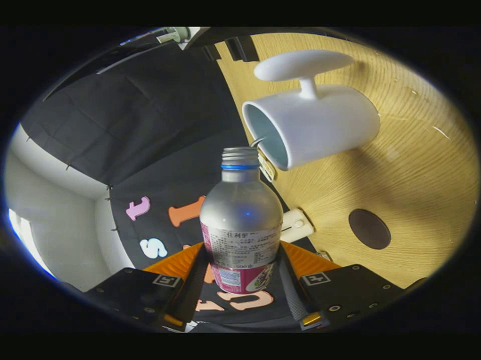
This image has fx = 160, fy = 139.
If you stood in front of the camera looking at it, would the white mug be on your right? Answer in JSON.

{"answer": "no"}

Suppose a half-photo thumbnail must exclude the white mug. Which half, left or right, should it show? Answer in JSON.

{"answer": "left"}

